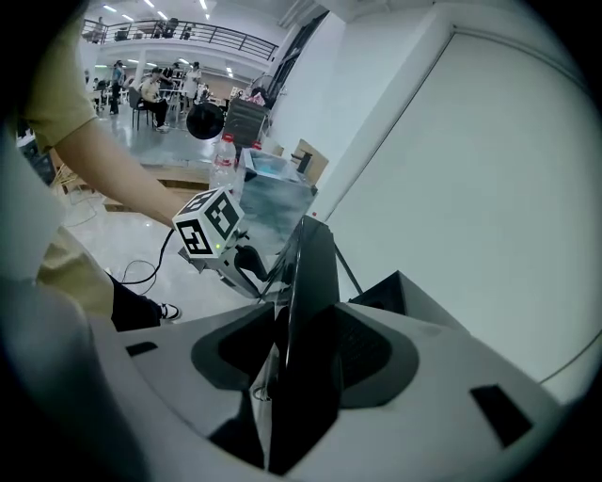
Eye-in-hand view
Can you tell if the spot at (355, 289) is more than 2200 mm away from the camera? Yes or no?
No.
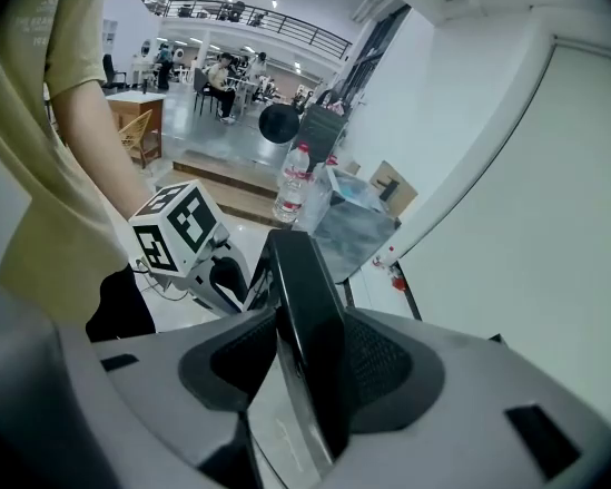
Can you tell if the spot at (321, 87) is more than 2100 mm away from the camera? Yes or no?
Yes.
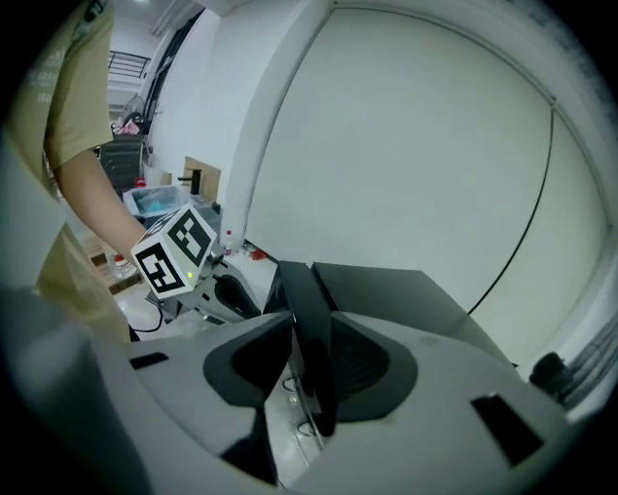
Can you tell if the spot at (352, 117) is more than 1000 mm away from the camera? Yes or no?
No.
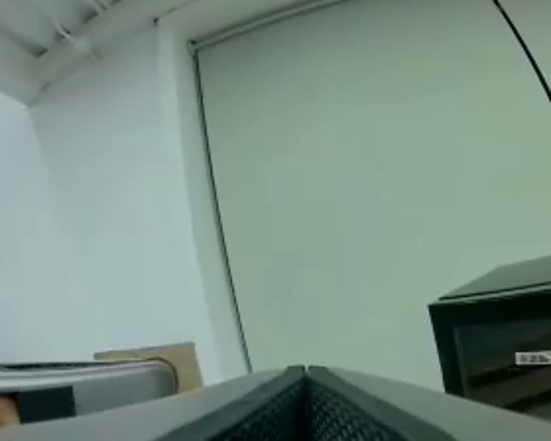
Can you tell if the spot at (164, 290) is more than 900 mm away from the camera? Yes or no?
Yes.
